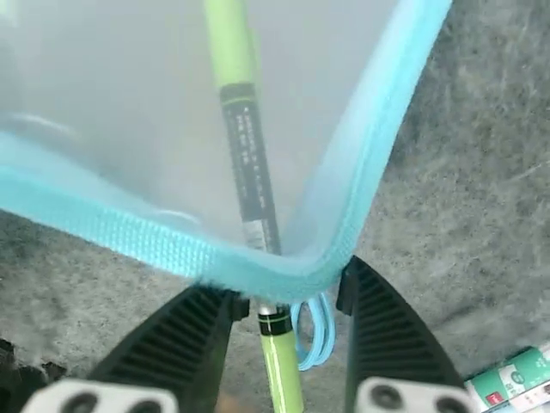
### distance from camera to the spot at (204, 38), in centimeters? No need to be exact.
About 17 cm.

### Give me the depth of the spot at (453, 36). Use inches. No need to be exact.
About 7 in.

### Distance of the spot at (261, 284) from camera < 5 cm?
no

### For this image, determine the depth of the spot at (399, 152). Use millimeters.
I'd estimate 201 mm.

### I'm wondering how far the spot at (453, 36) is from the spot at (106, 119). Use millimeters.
approx 166 mm

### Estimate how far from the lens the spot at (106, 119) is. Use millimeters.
183 mm.

